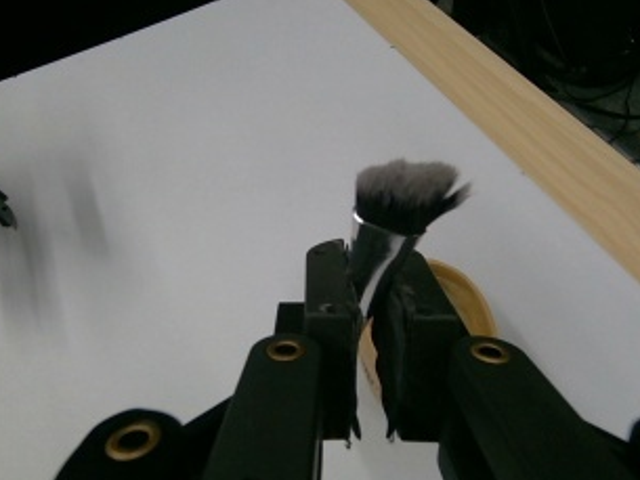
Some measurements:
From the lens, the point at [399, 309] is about 8.3 cm away.
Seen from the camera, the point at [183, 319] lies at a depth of 33.3 cm.
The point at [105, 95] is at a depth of 48.0 cm.
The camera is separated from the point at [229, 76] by 47.3 cm.
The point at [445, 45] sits 50.0 cm from the camera.
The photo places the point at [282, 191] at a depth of 38.5 cm.
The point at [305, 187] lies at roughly 38.5 cm from the camera.
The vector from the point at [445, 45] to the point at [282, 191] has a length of 26.8 cm.
